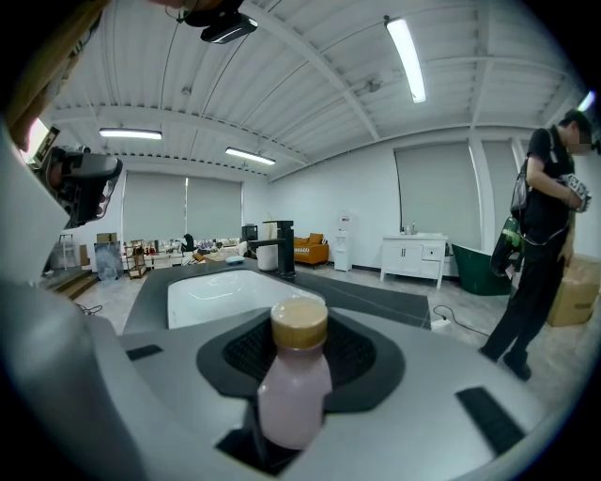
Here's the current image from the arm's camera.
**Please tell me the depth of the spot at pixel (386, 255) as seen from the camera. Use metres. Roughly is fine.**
2.0 meters

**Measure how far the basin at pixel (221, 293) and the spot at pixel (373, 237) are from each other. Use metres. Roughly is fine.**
2.7 meters

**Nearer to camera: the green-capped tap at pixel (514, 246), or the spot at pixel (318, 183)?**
I don't see a green-capped tap.

